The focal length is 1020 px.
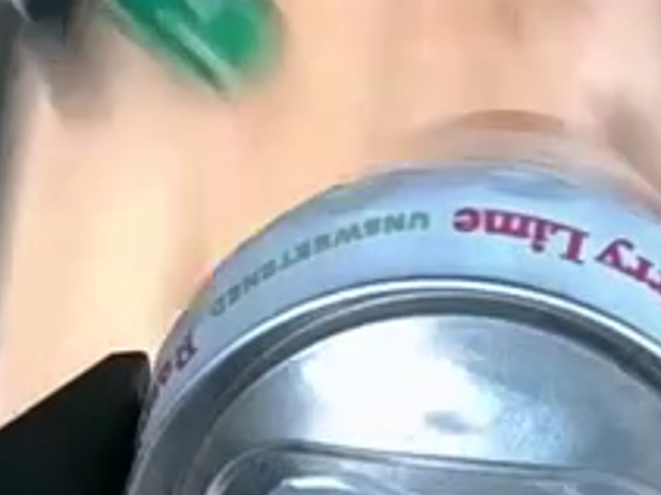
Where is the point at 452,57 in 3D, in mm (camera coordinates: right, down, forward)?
(58, -90, 477)

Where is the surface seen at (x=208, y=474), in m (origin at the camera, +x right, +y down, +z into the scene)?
(-0.010, 0.019, 0.085)

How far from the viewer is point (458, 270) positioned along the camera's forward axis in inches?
3.16

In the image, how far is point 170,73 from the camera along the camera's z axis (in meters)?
0.542

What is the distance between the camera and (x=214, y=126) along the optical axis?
51.9 cm

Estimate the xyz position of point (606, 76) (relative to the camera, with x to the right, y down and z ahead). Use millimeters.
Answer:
(123, -76, 443)

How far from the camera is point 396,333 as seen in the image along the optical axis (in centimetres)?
8.1

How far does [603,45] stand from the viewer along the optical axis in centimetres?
44.7

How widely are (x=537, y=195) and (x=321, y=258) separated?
1.9cm

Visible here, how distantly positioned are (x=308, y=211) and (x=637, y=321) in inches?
1.19

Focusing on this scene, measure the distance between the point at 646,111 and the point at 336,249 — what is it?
376 mm

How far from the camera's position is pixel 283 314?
0.269 feet

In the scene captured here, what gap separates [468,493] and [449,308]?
15 millimetres

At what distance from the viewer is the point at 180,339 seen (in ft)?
0.294

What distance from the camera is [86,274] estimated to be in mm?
522

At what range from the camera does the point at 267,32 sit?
1.643ft
